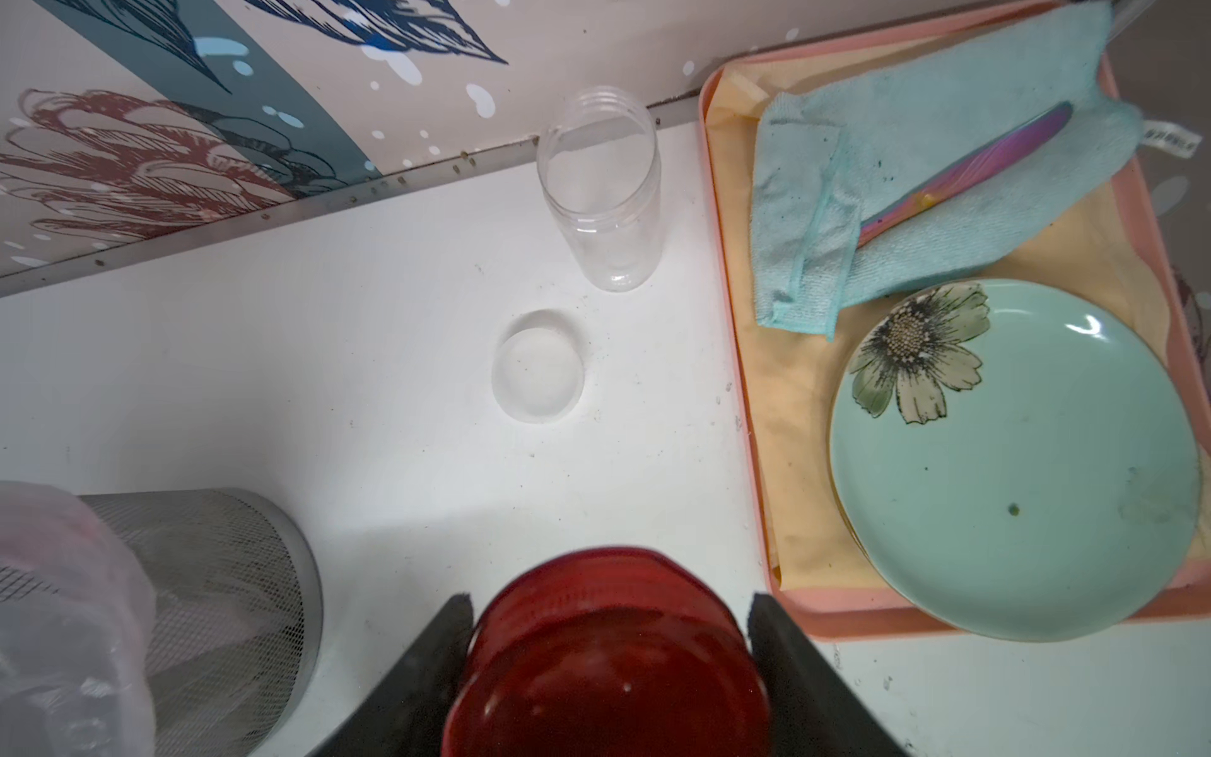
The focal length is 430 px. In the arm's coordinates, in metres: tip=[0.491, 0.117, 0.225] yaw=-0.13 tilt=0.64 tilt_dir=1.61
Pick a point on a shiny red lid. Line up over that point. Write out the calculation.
Shiny red lid: pixel (609, 687)
Where the gripper would land: (610, 616)
Offset right in the image ≈ 0.002 m
Offset up in the image ≈ -0.003 m
Image right, in the arm's axes = (cos(yaw), sin(yaw)) = (cos(-0.13), sin(-0.13)) = (0.992, -0.130)
Image up, in the arm's axes = (-sin(yaw), cos(yaw)) = (0.130, 0.992)
Move = offset right · image right + offset up · image up = 0.002 · (0.992, -0.130) + (-0.003) · (0.130, 0.992) = (0.002, -0.003) m
Goal = tip + move = (0.491, 0.117) + (0.002, -0.003) = (0.493, 0.114) m
Distance to move = √(0.002² + (-0.003)²) = 0.004 m
Already lined up (within 0.02 m)? 0.004 < 0.02, so yes
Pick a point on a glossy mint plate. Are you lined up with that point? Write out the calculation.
Glossy mint plate: pixel (1016, 458)
Where the gripper would land: (610, 616)
Offset right in the image ≈ 0.230 m
Offset up in the image ≈ 0.033 m
Image right, in the arm's axes = (cos(yaw), sin(yaw)) = (cos(-0.13), sin(-0.13)) = (0.992, -0.130)
Image up, in the arm's axes = (-sin(yaw), cos(yaw)) = (0.130, 0.992)
Move = offset right · image right + offset up · image up = 0.230 · (0.992, -0.130) + 0.033 · (0.130, 0.992) = (0.232, 0.003) m
Goal = tip + move = (0.491, 0.117) + (0.232, 0.003) = (0.723, 0.120) m
Distance to move = √(0.232² + 0.003²) = 0.232 m
Lined up (within 0.02 m)? 0.232 ≥ 0.02, so no
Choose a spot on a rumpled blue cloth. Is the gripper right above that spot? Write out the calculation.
Rumpled blue cloth: pixel (917, 171)
Where the gripper would land: (610, 616)
Offset right in the image ≈ 0.189 m
Offset up in the image ≈ 0.214 m
Image right, in the arm's axes = (cos(yaw), sin(yaw)) = (cos(-0.13), sin(-0.13)) = (0.992, -0.130)
Image up, in the arm's axes = (-sin(yaw), cos(yaw)) = (0.130, 0.992)
Move = offset right · image right + offset up · image up = 0.189 · (0.992, -0.130) + 0.214 · (0.130, 0.992) = (0.215, 0.188) m
Goal = tip + move = (0.491, 0.117) + (0.215, 0.188) = (0.706, 0.305) m
Distance to move = √(0.215² + 0.188²) = 0.286 m
Lined up (within 0.02 m)? 0.286 ≥ 0.02, so no
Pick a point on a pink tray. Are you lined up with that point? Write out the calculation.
Pink tray: pixel (734, 366)
Where the gripper would land: (610, 616)
Offset right in the image ≈ 0.061 m
Offset up in the image ≈ 0.090 m
Image right, in the arm's axes = (cos(yaw), sin(yaw)) = (cos(-0.13), sin(-0.13)) = (0.992, -0.130)
Image up, in the arm's axes = (-sin(yaw), cos(yaw)) = (0.130, 0.992)
Move = offset right · image right + offset up · image up = 0.061 · (0.992, -0.130) + 0.090 · (0.130, 0.992) = (0.072, 0.081) m
Goal = tip + move = (0.491, 0.117) + (0.072, 0.081) = (0.563, 0.198) m
Distance to move = √(0.072² + 0.081²) = 0.108 m
Lined up (within 0.02 m)? 0.108 ≥ 0.02, so no
